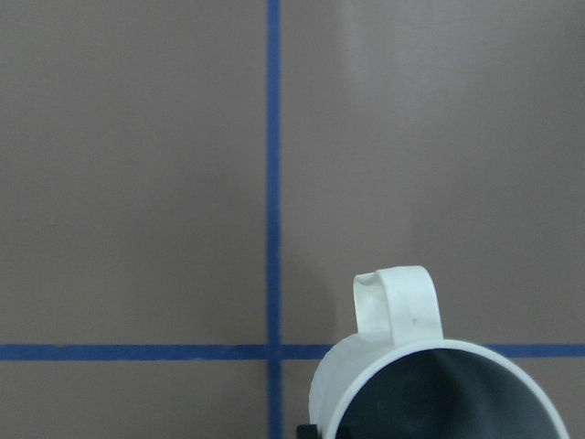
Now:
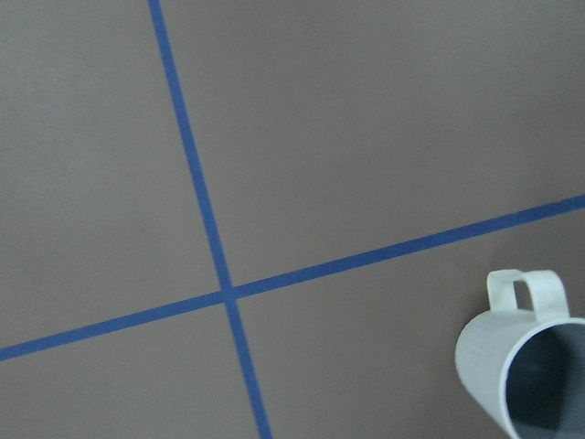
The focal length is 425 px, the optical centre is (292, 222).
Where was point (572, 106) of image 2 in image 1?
[151, 238]
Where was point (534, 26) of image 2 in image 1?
[146, 136]
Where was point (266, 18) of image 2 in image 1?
out of view
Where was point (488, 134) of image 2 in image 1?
[41, 241]
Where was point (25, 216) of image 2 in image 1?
out of view
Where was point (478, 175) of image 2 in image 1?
[8, 286]
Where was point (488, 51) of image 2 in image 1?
[83, 145]
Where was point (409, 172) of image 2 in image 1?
out of view
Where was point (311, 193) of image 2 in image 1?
out of view
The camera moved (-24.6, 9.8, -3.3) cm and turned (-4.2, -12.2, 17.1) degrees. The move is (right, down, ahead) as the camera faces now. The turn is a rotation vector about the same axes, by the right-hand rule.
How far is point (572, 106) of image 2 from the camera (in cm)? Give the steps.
Match in image 1: (151, 238)
Lens distortion: small
Corrected for the turn = (151, 238) rotated by (4.2, 12.2, -17.1) degrees = (251, 233)
Parallax in x = 251 - 572 = -321 px
Pixels from centre = 251 - 292 = -41 px
Depth = (focal length · move right - pixels from centre · move ahead) / parallax = (425 · (-24.6) - (-41) · (-3.3)) / (-321) = (-10455 - 135.3) / (-321) = -10590.3 / (-321) = 33.0 cm
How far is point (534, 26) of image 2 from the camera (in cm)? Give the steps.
Match in image 1: (146, 136)
Lens distortion: small
Corrected for the turn = (146, 136) rotated by (4.2, 12.2, -17.1) degrees = (217, 141)
Parallax in x = 217 - 534 = -317 px
Pixels from centre = 217 - 292 = -75 px
Depth = (focal length · move right - pixels from centre · move ahead) / parallax = (425 · (-24.6) - (-75) · (-3.3)) / (-317) = (-10455 - 247.5) / (-317) = -10702.5 / (-317) = 33.8 cm
